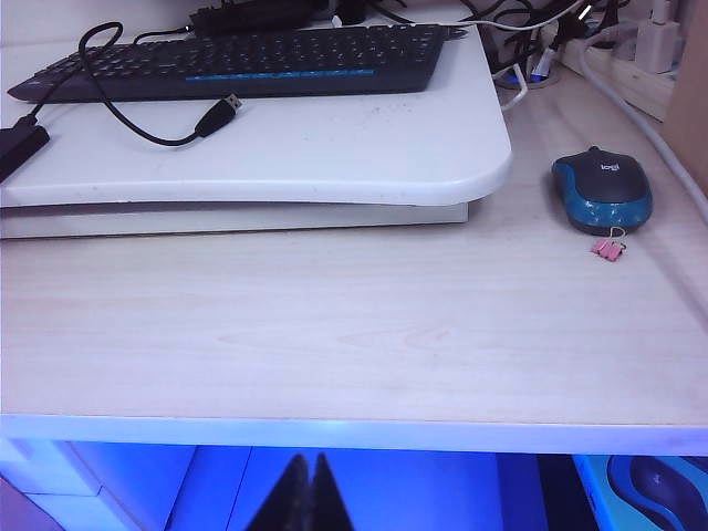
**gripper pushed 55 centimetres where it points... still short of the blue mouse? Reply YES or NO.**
NO

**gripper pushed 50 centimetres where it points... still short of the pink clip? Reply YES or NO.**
NO

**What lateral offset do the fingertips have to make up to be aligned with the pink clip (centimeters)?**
right by 16.7

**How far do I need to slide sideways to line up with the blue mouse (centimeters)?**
right by 16.6

